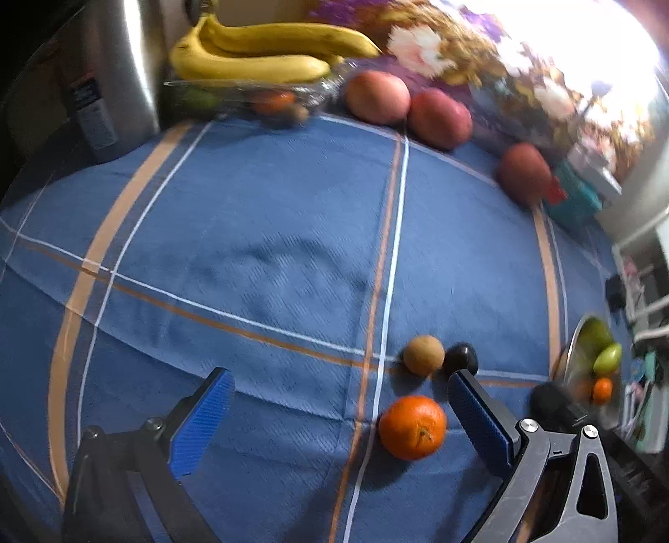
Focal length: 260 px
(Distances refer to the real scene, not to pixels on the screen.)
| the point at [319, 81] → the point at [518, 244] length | 0.26 m |
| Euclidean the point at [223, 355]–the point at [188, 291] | 0.05 m |
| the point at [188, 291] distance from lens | 0.14 m |
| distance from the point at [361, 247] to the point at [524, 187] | 0.23 m |
